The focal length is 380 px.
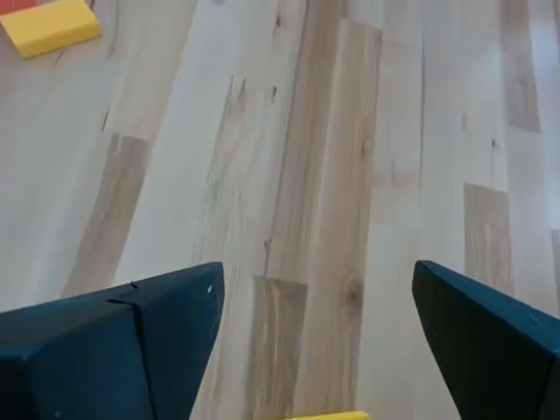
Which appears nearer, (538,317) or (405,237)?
(538,317)

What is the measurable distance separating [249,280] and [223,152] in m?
0.101

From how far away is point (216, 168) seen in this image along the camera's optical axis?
0.289m

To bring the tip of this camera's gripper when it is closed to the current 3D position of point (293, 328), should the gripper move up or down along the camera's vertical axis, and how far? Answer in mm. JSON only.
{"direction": "down", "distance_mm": 63}

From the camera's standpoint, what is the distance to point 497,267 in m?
0.314

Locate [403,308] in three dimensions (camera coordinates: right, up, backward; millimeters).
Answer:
(94, -75, -285)

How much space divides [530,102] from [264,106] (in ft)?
0.924

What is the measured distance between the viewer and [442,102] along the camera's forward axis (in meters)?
0.359

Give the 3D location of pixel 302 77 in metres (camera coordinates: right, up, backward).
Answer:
(0.020, 0.117, -0.334)

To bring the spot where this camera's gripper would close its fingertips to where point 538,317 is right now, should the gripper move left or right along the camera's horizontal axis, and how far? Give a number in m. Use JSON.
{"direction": "right", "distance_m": 0.037}

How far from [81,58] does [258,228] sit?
0.627 feet

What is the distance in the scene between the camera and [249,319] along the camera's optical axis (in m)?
0.259

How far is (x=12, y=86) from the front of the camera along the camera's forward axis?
276mm

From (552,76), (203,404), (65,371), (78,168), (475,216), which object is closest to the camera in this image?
(65,371)

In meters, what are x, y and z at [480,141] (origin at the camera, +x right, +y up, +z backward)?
(0.189, 0.065, -0.353)

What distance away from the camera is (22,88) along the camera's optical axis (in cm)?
27.8

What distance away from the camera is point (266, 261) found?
27.5 cm

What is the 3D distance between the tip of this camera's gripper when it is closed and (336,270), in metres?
0.179

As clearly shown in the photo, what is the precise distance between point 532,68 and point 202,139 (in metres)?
0.363

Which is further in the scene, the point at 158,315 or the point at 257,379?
the point at 257,379

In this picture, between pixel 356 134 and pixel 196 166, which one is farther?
pixel 356 134

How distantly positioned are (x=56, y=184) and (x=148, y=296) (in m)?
0.233

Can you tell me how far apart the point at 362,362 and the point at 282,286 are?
78 mm

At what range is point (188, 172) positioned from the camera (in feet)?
0.931

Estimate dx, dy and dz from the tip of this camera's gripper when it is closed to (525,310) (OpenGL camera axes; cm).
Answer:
(3.6, 0.0, 3.6)

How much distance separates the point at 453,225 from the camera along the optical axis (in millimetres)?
318

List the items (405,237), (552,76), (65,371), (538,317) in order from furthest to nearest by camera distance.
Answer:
1. (552,76)
2. (405,237)
3. (538,317)
4. (65,371)
